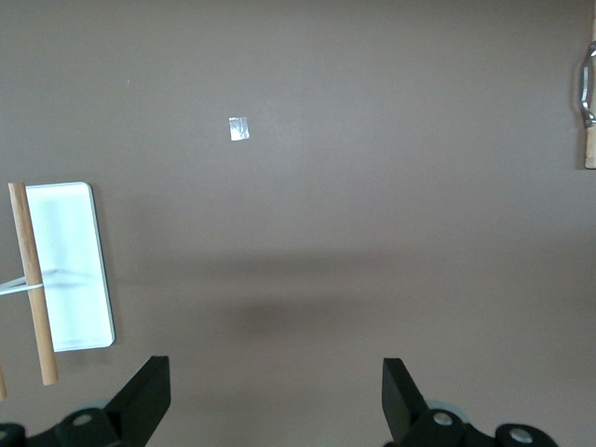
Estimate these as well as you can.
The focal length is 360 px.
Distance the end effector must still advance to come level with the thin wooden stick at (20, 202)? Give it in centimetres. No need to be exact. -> Close to 24 cm.
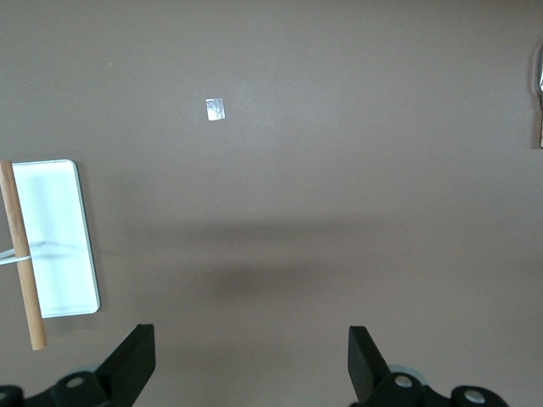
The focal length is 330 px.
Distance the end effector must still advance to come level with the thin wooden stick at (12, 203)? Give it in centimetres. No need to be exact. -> Close to 23 cm.
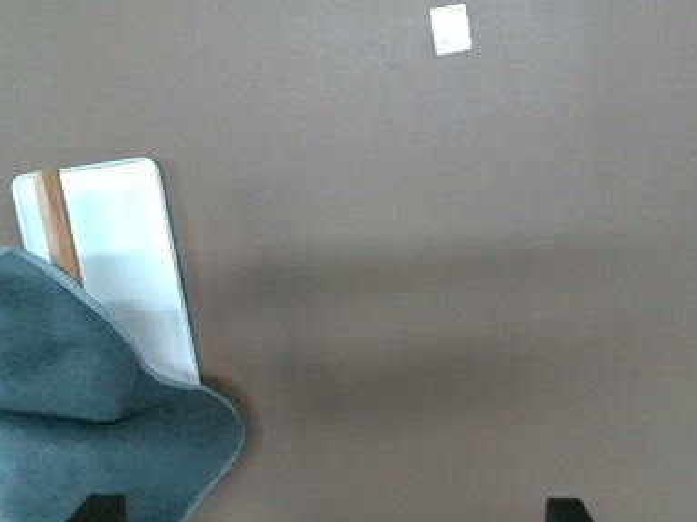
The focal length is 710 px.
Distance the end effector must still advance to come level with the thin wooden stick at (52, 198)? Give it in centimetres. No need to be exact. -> Close to 24 cm.
